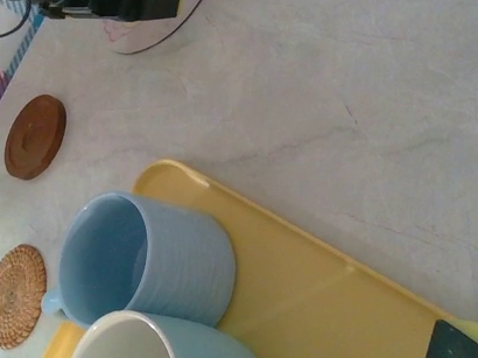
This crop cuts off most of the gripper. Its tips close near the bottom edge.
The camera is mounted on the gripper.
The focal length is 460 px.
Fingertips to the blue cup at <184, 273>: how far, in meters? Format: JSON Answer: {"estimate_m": 0.195}
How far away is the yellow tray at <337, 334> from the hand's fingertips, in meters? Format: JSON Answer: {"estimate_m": 0.207}
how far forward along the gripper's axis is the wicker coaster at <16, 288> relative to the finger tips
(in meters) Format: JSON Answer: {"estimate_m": 0.313}
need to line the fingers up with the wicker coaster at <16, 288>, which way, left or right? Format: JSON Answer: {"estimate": "left"}
